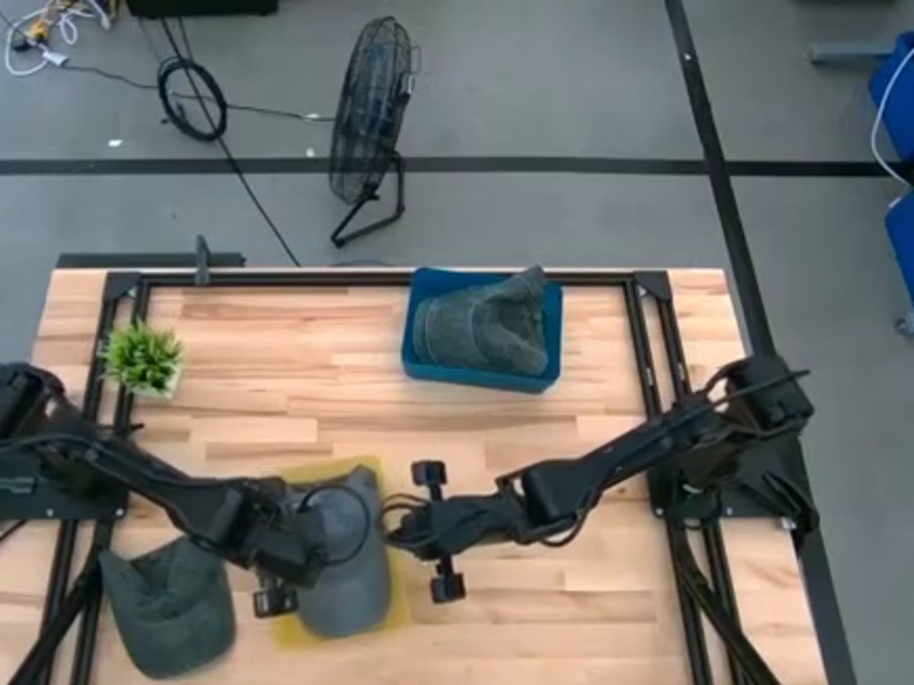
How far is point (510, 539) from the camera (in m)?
0.80
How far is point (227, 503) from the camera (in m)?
0.72
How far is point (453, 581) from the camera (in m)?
0.84
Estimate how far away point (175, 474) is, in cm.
70.2
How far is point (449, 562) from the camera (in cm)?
85.7
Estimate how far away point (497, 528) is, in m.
0.75
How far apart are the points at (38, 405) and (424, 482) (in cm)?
46.0
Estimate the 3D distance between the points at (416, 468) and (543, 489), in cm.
18.0
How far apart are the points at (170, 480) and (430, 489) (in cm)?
34.4
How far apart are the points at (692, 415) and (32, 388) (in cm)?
66.9
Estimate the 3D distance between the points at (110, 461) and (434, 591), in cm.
41.9
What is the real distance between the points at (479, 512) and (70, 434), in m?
0.43
